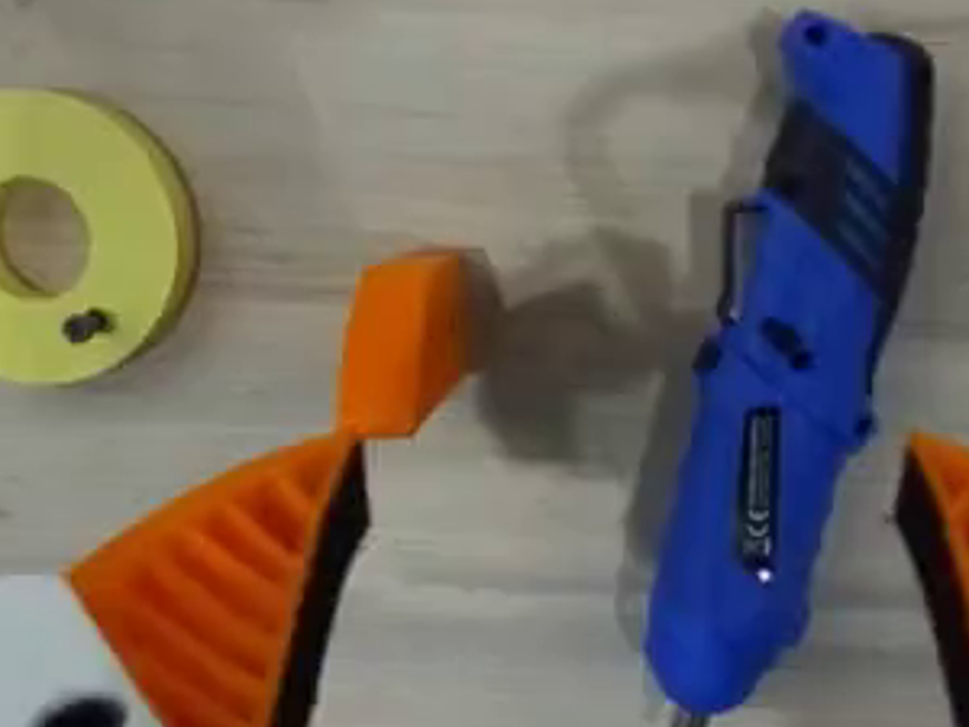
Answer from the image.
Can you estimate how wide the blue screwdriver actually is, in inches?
2.0 inches wide.
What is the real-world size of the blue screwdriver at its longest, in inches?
It's 7.9 inches long.
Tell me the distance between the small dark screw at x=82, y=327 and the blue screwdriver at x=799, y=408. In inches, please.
8.4 inches
